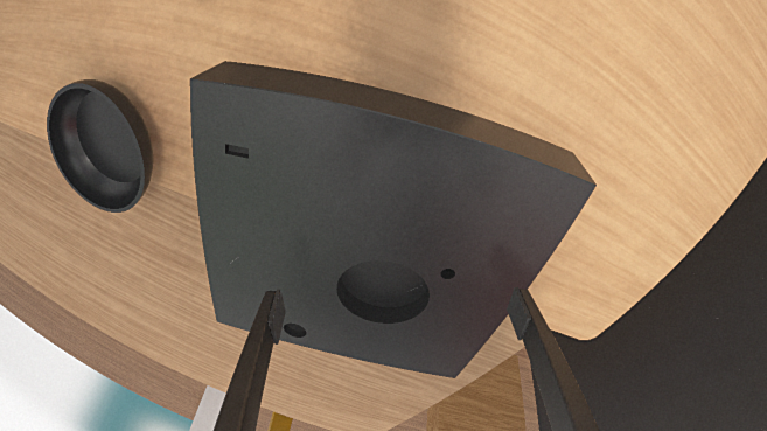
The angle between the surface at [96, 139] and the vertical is 90 degrees.
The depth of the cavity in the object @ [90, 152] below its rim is 1.7 centimeters.
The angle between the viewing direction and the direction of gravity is 36 degrees.
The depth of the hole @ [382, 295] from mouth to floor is 1.2 centimeters.
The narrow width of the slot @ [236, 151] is 0.5 centimeters.
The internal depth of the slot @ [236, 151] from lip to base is 0.3 centimeters.
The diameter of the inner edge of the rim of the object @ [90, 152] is 7.7 centimeters.
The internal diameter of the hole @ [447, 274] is 0.7 centimeters.
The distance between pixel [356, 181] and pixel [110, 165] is 16.0 centimeters.
